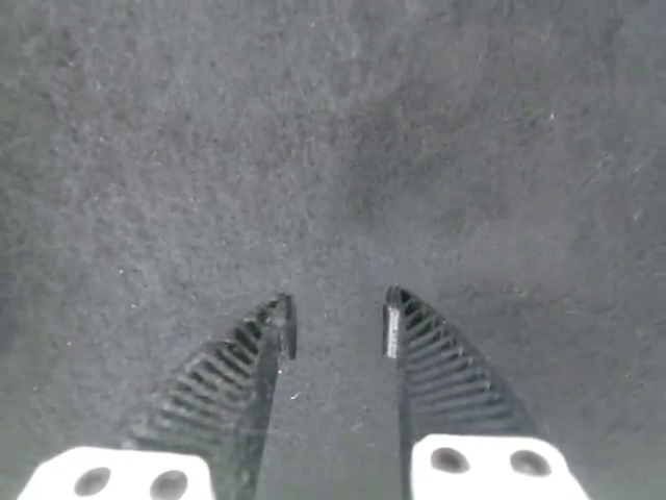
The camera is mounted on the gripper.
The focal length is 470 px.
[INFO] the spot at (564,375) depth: 16.2 centimeters
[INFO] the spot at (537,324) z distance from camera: 15.5 centimeters
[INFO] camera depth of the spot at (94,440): 17.1 centimeters
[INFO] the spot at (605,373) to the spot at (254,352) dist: 12.6 centimeters
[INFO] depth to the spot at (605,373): 16.1 centimeters
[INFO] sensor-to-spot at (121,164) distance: 13.7 centimeters
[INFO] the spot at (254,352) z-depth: 10.5 centimeters
